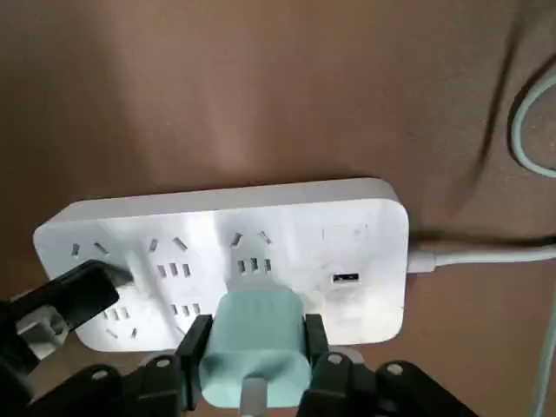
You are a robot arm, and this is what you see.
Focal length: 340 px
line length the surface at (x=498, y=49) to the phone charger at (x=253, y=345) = 6 inches
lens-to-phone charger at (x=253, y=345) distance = 5 inches
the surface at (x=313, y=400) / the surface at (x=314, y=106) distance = 5 inches
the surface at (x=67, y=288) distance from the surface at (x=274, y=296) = 4 inches
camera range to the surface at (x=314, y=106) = 6 inches
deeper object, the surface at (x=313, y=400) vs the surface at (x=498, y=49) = the surface at (x=498, y=49)
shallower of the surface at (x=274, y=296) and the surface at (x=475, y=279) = the surface at (x=274, y=296)
